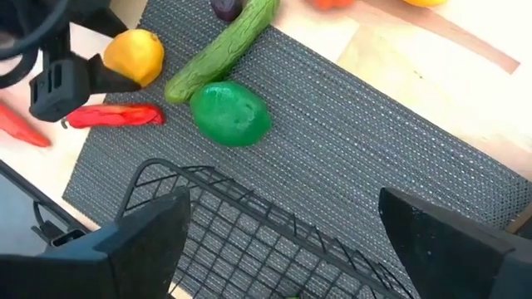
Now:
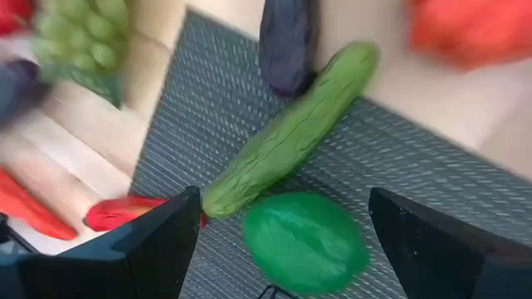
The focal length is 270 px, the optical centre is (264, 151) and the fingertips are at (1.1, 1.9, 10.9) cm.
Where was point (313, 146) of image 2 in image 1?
[239, 51]
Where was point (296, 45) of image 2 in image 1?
out of view
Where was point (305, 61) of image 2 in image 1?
out of view
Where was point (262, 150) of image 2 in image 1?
[208, 51]
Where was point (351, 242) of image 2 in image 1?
[259, 106]
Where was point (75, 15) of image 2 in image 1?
out of view
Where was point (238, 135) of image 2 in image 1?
[194, 54]
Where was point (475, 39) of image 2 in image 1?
out of view
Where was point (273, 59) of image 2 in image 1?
out of view
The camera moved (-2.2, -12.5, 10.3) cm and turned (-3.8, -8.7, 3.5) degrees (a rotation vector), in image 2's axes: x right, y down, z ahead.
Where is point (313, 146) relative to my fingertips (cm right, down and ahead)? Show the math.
In image 1: (239, 51)
Lens distortion: small
Without the rotation = (239, 51) rotated by (3.8, 8.7, -3.5) degrees = (273, 31)
Parallax in y = 31 - 146 = -115 px
Pixels from centre = 31 - 151 = -120 px
Depth = (focal length * move down - pixels from centre * move ahead) / parallax = (270 * (-12.5) - (-120) * 10.3) / (-115) = (-3375 - (-1236)) / (-115) = -2139 / (-115) = 18.6 cm
Right of the camera = (x - centre x) * depth / focal length = (313 - 264) * 18.6 / 270 = 3.4 cm
Down from the camera = (y - centre y) * depth / focal length = (146 - 151) * 18.6 / 270 = -0.3 cm
Offset = (right, down, depth) - fingertips = (3.4, -0.3, 18.6) - (1.1, 1.9, 10.9) = (2.3, -2.2, 7.7) cm
Between the fingers? no
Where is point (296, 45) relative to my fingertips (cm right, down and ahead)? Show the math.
In image 1: out of view, so can't triangulate
Estimated depth ~ 16.8 cm
Right of the camera = (x - centre x) * depth / focal length = (296 - 264) * 16.8 / 270 = 2.0 cm
Down from the camera = (y - centre y) * depth / focal length = (45 - 151) * 16.8 / 270 = -6.6 cm
Offset = (right, down, depth) - fingertips = (2.0, -6.6, 16.8) - (1.1, 1.9, 10.9) = (0.9, -8.5, 5.9) cm
Between the fingers? no
